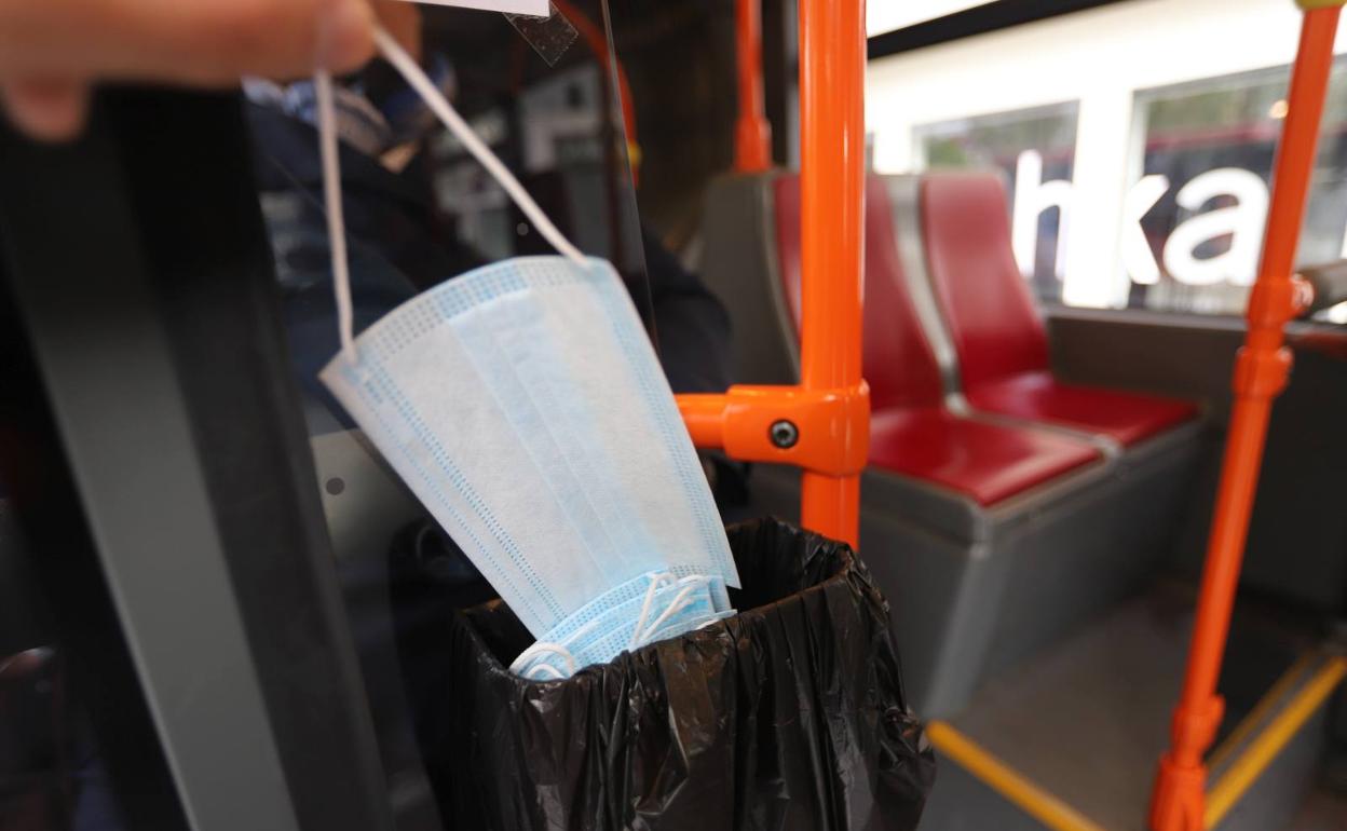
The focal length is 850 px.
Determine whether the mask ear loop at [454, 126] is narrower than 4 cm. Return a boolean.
false
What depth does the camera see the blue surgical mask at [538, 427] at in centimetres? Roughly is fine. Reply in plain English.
Relative to the camera, the blue surgical mask at [538, 427] sits at a depth of 32 cm.
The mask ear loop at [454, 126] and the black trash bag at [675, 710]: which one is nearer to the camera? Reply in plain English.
From the camera's viewpoint, the closer of the mask ear loop at [454, 126] and the black trash bag at [675, 710] is the mask ear loop.
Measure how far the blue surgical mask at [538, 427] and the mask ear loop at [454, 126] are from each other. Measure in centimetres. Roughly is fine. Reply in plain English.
distance from the blue surgical mask at [538, 427] to the mask ear loop at [454, 126] is roughly 11 cm
